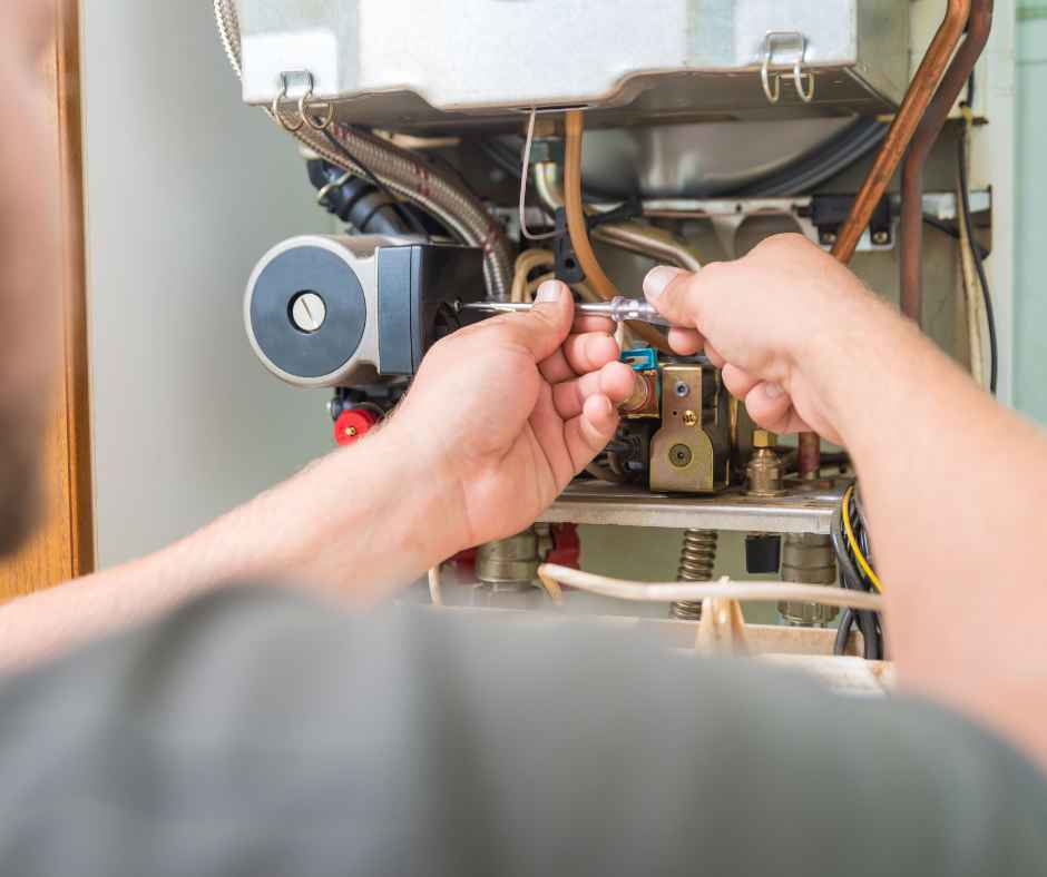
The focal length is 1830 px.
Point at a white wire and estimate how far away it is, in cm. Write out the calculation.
Position in the image: (708, 590)
Opposite edges: (538, 573), (882, 600)
Span in the image = √((882 - 538)² + (600 - 573)²) = 345 px
Real span ≈ 16.2 cm
Depth = focal length × real span / span in the image = 1830 × 16.2 / 345 = 85.9 cm
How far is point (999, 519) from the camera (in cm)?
66.2
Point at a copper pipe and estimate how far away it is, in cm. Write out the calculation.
Position in the image: (584, 230)
Opposite edges: (566, 115), (662, 351)
Span in the image = √((662 - 566)² + (351 - 115)²) = 255 px
Real span ≈ 15.6 cm
Depth = focal length × real span / span in the image = 1830 × 15.6 / 255 = 112.0 cm
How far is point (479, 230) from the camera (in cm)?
120.9
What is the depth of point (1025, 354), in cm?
126.4
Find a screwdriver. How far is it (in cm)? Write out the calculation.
Position in the image: (590, 308)
Opposite edges: (454, 304), (671, 324)
Span in the image = √((671 - 454)² + (324 - 304)²) = 218 px
Real span ≈ 12.1 cm
Depth = focal length × real span / span in the image = 1830 × 12.1 / 218 = 101.6 cm
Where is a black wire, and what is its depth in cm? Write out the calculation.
Position in the image: (979, 263)
Opposite edges: (959, 138), (995, 394)
Span in the image = √((995 - 959)² + (394 - 138)²) = 259 px
Real span ≈ 17.3 cm
Depth = focal length × real span / span in the image = 1830 × 17.3 / 259 = 122.2 cm
